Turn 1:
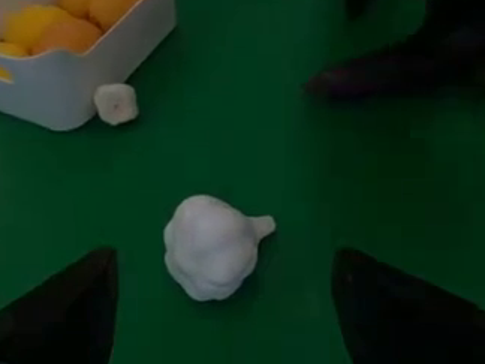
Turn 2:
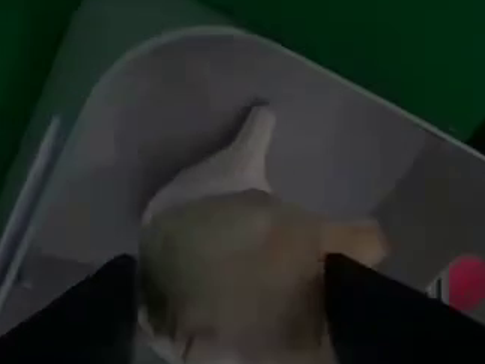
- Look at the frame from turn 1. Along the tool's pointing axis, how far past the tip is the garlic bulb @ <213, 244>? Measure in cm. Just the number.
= 13.7
